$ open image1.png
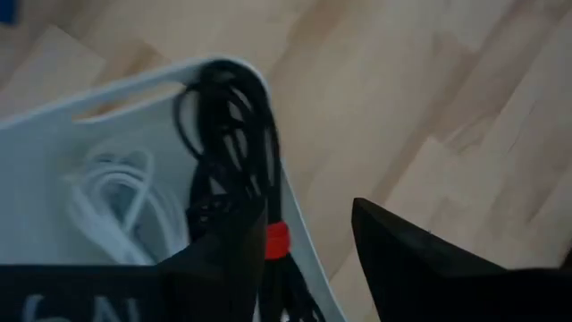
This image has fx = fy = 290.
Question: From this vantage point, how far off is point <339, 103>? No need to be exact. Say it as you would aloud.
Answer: two hundred twenty-six millimetres

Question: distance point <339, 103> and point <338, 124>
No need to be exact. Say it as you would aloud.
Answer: seventeen millimetres

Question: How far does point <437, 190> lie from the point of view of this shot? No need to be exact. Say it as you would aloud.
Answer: two hundred forty-eight millimetres

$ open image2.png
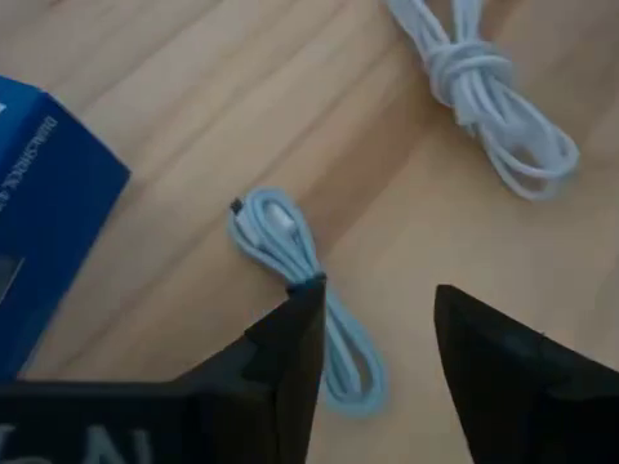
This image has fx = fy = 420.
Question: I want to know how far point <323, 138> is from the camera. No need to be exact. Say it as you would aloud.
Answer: two hundred seven millimetres

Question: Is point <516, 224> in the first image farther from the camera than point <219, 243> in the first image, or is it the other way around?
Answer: point <516, 224> in the first image

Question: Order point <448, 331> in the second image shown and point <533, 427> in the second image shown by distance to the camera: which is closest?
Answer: point <533, 427> in the second image shown

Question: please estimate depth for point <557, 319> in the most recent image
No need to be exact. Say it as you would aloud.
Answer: one hundred seventy-six millimetres

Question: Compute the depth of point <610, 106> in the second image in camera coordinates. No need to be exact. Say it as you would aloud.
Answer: two hundred eight millimetres

